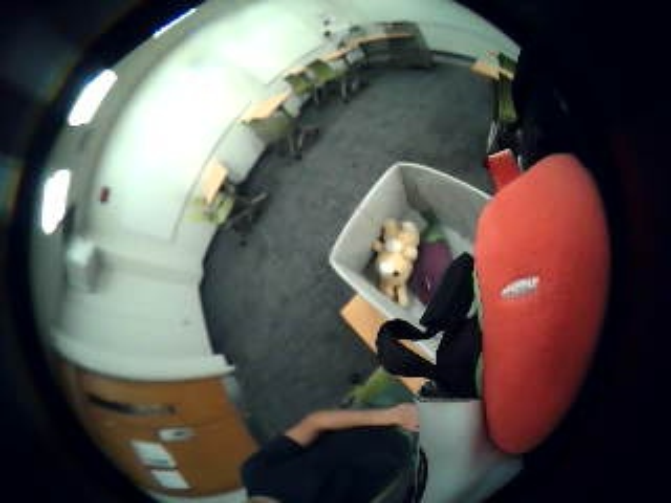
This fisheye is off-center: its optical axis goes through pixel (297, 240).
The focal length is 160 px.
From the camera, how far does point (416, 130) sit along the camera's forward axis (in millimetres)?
1214

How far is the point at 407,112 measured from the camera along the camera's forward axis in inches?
52.05

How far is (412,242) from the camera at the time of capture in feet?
1.04
